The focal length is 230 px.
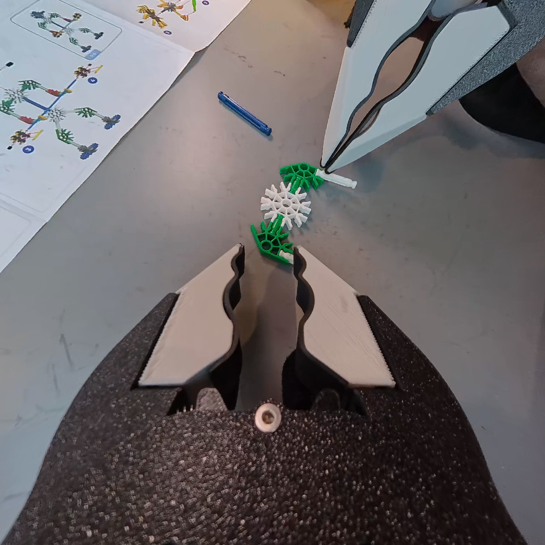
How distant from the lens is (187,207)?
0.546ft

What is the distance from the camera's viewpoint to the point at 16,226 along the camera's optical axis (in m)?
0.14

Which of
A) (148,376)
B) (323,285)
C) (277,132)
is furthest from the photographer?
(277,132)

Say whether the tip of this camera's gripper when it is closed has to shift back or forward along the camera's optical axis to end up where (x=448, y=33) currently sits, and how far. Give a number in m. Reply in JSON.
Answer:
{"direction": "back", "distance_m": 0.038}

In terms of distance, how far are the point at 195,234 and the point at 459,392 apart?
8.31 inches

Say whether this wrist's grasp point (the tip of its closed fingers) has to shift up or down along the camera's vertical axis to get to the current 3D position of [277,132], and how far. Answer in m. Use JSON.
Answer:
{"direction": "up", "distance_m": 0.106}

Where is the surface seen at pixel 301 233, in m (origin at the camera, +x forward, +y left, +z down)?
(0.174, -0.022, -0.030)

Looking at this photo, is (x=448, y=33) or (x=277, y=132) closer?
(x=448, y=33)

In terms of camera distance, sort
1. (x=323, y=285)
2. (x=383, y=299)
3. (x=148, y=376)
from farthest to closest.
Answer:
(x=383, y=299)
(x=323, y=285)
(x=148, y=376)

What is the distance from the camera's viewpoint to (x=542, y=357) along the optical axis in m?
0.17

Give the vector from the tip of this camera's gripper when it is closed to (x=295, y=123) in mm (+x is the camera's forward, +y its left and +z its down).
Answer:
(50, -21, -118)

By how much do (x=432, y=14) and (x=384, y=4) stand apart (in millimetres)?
40

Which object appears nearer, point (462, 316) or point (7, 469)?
point (7, 469)

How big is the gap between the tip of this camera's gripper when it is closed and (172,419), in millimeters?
114

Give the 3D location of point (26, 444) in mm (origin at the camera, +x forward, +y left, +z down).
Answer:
(117, 125, 88)

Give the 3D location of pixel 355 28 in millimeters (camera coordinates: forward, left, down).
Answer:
(123, -45, -131)

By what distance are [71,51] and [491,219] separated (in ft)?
1.27

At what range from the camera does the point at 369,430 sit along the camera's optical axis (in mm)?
50

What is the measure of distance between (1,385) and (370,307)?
0.19 metres

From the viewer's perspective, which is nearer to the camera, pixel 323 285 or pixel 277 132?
pixel 323 285

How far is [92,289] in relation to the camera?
0.14 metres

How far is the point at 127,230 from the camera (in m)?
0.15

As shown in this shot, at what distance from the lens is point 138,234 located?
0.16 metres

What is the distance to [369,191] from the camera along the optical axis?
193 millimetres

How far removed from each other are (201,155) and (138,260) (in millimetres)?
95

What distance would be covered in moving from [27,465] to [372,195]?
27.4cm

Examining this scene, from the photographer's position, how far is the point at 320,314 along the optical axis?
8.6cm
